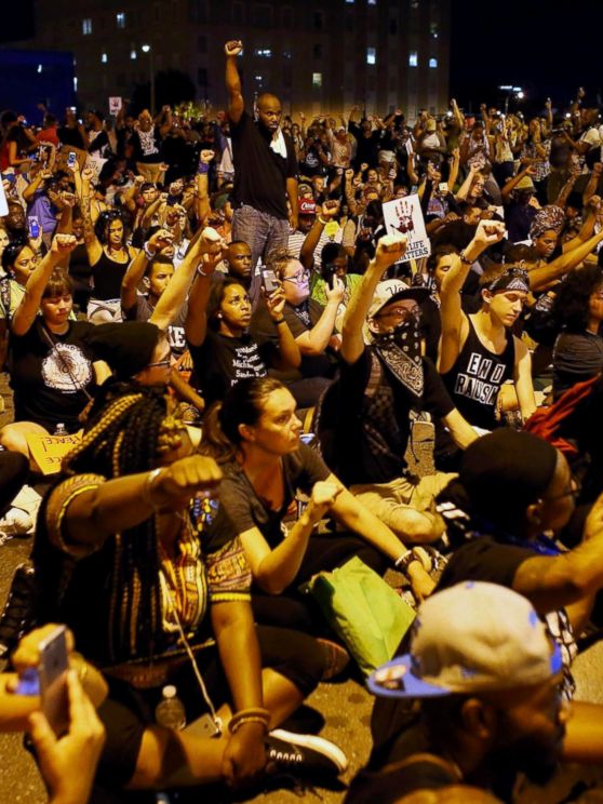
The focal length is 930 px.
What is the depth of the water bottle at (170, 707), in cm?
292.8
